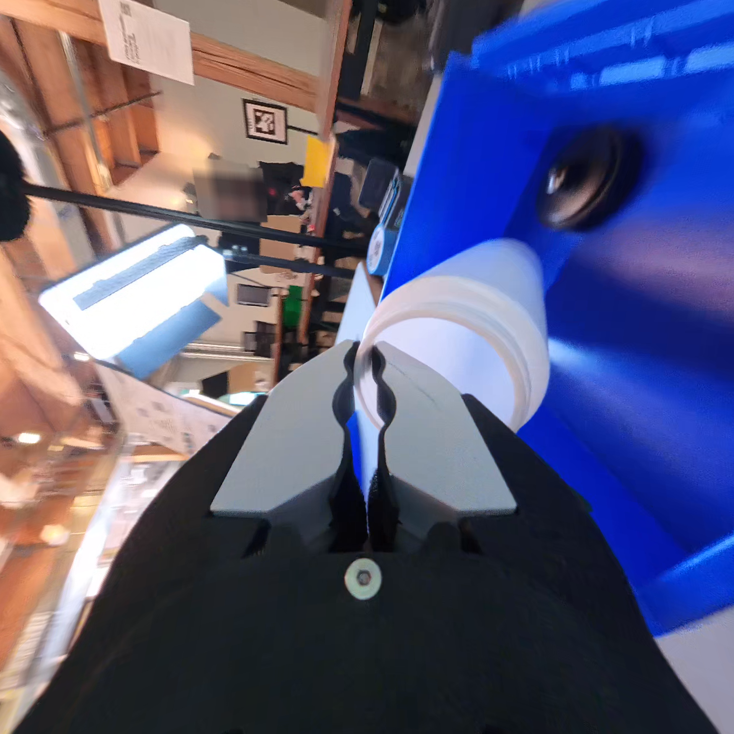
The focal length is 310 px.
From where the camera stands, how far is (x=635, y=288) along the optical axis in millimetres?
190

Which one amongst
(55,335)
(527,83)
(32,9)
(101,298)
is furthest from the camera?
(55,335)

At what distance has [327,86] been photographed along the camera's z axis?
1.320 meters

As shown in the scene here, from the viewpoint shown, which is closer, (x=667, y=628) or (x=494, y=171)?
(x=667, y=628)

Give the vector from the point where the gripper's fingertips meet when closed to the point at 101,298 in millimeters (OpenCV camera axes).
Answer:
(-407, -95, 330)

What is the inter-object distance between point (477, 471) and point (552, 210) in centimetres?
23.6

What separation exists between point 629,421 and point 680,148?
0.158 m

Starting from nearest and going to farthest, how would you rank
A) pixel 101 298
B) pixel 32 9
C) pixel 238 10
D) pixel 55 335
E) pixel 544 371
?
pixel 544 371 → pixel 101 298 → pixel 32 9 → pixel 55 335 → pixel 238 10

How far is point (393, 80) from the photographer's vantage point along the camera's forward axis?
9.148 feet

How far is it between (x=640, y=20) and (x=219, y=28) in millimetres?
7039

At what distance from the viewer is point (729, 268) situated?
0.498 ft

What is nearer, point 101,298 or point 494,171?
point 494,171

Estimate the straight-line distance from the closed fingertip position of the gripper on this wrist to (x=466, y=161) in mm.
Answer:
217

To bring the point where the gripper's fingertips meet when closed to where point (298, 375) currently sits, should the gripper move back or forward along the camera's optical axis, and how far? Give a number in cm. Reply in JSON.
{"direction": "back", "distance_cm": 4.0}

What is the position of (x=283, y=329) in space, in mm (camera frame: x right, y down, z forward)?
(-654, -296, 2424)

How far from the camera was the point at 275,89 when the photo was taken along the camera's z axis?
2.024m

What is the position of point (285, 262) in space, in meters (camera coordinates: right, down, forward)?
(-0.202, -0.257, 0.761)

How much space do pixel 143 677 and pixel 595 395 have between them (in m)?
0.251

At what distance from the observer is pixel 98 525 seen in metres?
3.655

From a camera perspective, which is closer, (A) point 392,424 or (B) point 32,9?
(A) point 392,424

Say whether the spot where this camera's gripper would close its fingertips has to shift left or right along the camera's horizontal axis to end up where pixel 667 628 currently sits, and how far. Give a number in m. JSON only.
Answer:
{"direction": "right", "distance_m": 0.125}

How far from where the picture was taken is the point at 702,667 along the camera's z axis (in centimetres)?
15.0

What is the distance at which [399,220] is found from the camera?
48.3cm

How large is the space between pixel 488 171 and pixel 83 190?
5.119 metres

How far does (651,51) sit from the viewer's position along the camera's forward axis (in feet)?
0.451

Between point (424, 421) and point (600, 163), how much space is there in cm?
22.7

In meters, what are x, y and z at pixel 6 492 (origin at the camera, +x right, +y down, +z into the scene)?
(-3.300, 1.145, 2.818)
